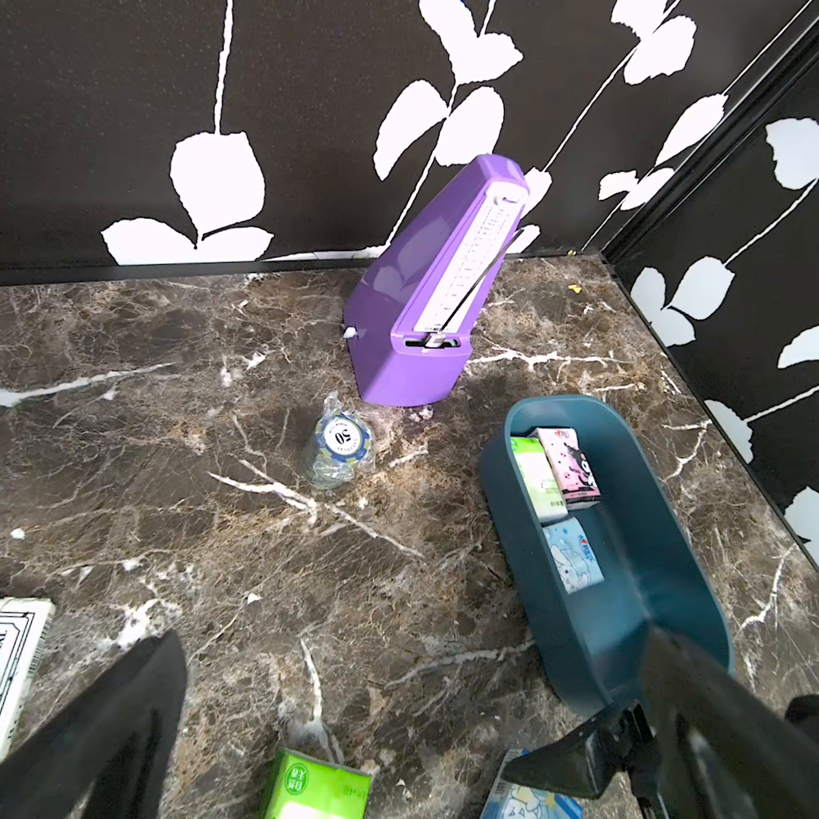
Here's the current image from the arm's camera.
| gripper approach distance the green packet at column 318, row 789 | 6.7 cm. |
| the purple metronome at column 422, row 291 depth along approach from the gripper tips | 28.5 cm. |
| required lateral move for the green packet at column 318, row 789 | Left. |
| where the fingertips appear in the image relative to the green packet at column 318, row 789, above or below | Above. |
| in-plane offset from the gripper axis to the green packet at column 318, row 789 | Left 5.5 cm; down 19.5 cm. |
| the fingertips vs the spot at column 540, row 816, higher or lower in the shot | Higher. |
